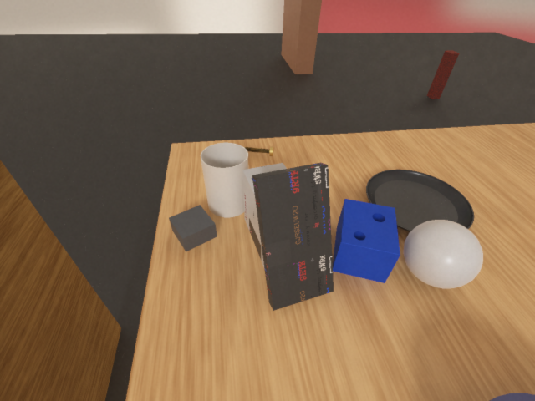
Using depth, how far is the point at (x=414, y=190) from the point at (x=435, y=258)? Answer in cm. 17.3
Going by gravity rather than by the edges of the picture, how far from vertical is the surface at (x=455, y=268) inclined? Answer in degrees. 27
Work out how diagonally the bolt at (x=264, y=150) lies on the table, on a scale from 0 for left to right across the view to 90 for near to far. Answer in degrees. 7
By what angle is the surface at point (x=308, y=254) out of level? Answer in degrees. 65
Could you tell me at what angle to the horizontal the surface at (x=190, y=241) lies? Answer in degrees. 90
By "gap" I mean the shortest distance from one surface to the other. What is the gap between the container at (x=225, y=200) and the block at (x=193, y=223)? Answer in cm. 1.4
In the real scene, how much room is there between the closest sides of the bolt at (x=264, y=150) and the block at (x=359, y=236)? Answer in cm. 17.1
